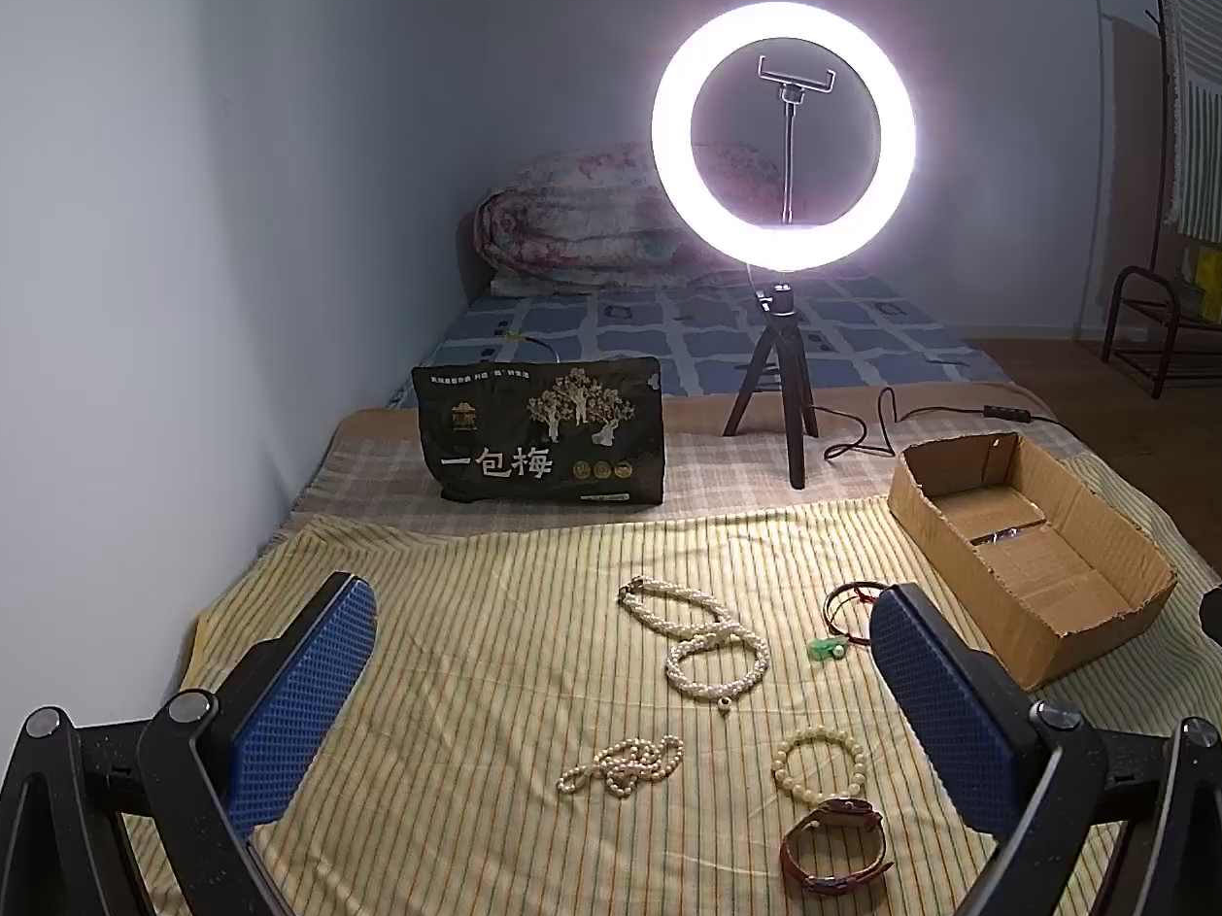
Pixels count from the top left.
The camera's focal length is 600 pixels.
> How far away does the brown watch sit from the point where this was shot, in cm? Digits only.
25.9
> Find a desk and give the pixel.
Not visible
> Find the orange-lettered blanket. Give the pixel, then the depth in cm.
No orange-lettered blanket visible
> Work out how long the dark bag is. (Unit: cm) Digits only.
23.9
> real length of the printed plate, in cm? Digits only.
No printed plate in this image
